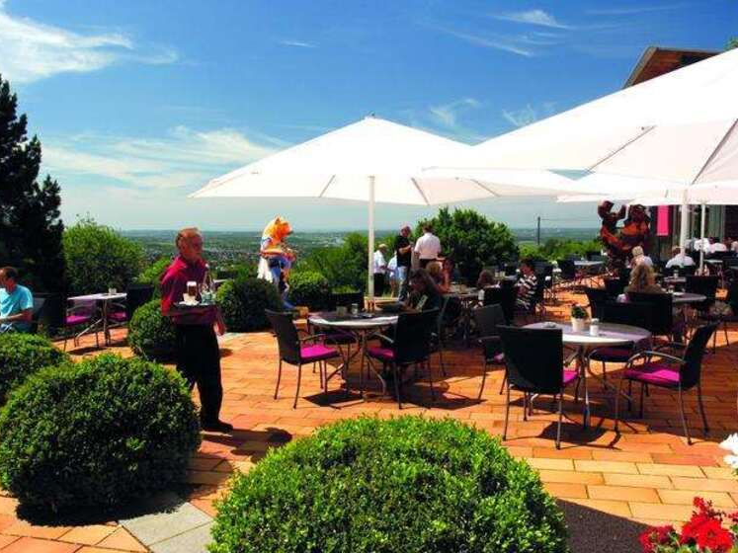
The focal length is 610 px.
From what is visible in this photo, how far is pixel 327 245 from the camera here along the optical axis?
14.6 metres

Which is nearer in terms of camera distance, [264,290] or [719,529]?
[719,529]

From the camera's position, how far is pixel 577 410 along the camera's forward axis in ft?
15.7

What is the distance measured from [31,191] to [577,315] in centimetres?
902

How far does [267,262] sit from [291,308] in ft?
4.11

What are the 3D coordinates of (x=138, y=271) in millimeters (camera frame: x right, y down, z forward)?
(-4438, -104, 11899)

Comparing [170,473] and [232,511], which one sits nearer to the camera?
[232,511]

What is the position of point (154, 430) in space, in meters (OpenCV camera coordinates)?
(-1.12, 0.80, 3.22)

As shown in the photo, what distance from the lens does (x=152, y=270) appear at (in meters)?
11.5

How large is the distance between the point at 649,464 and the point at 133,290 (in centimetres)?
673

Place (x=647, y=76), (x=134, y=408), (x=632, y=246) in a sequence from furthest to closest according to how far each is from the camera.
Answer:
(x=647, y=76) → (x=632, y=246) → (x=134, y=408)

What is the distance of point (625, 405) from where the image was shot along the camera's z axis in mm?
4860

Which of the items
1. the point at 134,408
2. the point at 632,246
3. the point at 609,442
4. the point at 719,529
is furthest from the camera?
the point at 632,246

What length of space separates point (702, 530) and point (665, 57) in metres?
24.4

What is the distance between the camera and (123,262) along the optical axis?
38.3ft

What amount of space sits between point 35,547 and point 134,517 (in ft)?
1.41

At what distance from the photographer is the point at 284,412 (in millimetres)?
4874

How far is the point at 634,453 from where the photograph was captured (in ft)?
12.4

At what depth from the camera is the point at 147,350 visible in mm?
6496

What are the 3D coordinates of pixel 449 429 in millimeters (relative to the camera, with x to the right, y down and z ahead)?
(277, 526, 2088)

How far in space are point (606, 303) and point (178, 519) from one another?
3.98 meters

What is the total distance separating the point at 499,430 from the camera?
14.2 ft

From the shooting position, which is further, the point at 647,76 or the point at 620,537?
the point at 647,76
